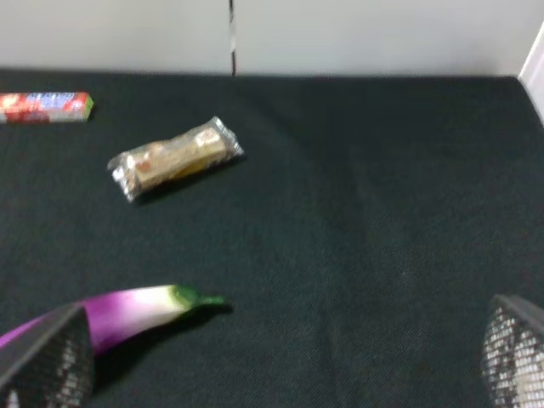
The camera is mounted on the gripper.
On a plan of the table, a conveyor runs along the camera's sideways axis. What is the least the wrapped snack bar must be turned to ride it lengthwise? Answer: 35 degrees
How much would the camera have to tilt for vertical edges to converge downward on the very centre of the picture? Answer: 42 degrees
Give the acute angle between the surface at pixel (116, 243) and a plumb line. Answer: 90 degrees
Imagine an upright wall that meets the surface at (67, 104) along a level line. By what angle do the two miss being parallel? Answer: 89 degrees
